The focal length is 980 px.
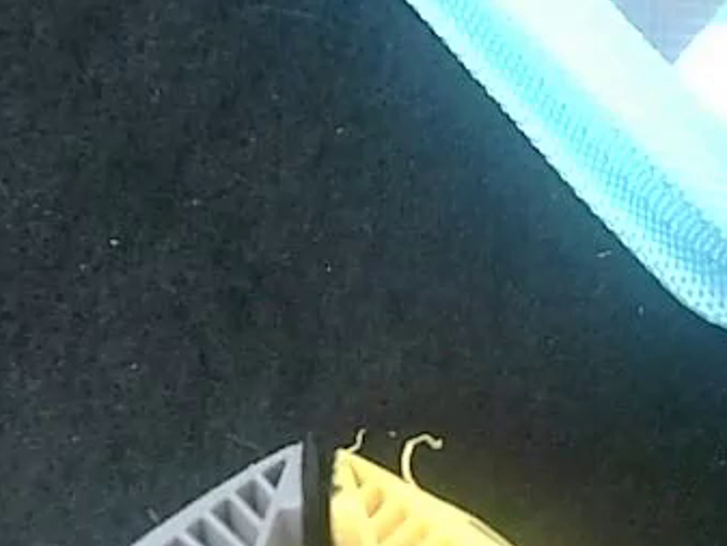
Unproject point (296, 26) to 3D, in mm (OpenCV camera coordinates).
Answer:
(-10, -38, 155)

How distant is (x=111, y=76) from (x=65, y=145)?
0.50 inches

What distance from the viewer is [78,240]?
150mm

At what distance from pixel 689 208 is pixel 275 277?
0.06 metres

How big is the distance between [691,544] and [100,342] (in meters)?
0.09

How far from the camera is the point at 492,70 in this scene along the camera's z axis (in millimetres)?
145

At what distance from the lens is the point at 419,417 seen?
0.14m

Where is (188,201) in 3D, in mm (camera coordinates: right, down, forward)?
(-26, -11, 150)

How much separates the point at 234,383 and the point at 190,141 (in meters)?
0.04

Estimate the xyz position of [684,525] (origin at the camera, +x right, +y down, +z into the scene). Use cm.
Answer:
(4.7, 3.7, 13.9)

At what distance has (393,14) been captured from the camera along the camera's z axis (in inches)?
6.09

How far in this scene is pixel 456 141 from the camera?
0.15 metres

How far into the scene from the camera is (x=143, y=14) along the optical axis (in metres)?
0.16

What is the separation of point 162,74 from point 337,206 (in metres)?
0.03

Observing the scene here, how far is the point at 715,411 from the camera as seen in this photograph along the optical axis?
142 mm

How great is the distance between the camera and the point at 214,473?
0.467 feet

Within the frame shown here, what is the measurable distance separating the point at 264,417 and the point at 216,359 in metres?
0.01

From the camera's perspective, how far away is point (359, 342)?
0.15 meters
